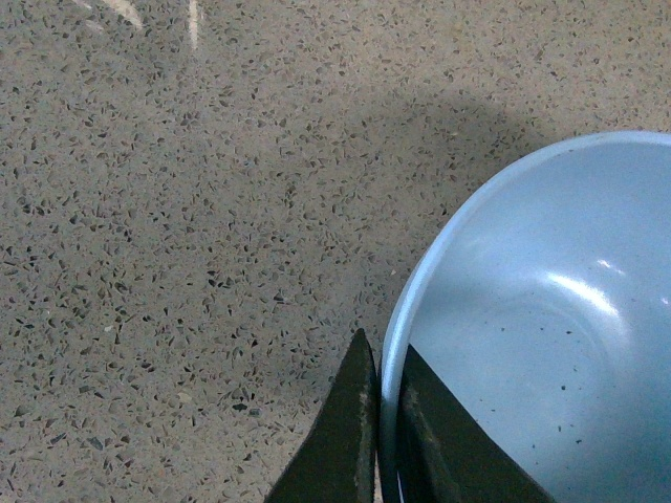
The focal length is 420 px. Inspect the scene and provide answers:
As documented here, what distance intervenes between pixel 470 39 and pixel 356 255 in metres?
0.108

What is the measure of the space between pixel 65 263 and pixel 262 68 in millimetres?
97

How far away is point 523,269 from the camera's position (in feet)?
0.427

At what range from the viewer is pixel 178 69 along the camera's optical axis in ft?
0.494

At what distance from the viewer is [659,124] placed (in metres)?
0.187

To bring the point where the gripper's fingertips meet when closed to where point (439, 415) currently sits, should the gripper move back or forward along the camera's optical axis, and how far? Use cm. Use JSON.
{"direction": "back", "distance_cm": 3.1}

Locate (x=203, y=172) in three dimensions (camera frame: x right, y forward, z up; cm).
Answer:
(-4.6, 14.5, 3.0)

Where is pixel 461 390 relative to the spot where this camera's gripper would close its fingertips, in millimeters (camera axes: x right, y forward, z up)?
(30, 26, -19)

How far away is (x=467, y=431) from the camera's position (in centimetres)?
6.7

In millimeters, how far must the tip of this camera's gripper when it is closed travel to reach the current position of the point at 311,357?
45

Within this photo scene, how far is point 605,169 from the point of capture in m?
0.104

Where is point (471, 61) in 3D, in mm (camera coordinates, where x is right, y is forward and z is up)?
(57, 175, 83)

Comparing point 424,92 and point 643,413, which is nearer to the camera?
point 643,413

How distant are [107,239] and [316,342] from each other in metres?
0.076

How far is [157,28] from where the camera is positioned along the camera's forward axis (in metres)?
0.152

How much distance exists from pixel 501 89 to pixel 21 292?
0.191 m

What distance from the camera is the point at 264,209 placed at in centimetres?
14.7

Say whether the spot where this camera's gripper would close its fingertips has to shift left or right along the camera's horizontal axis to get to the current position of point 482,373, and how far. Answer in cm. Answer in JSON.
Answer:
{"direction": "right", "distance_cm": 3.7}

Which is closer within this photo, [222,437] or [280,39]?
[222,437]

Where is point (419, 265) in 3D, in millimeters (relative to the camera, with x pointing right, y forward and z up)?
(17, 83, -2)

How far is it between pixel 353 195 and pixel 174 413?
0.095 metres

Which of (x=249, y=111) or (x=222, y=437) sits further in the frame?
(x=249, y=111)

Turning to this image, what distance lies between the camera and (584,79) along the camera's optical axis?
0.184 metres

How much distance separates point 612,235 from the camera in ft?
0.414

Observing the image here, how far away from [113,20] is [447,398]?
16.7cm
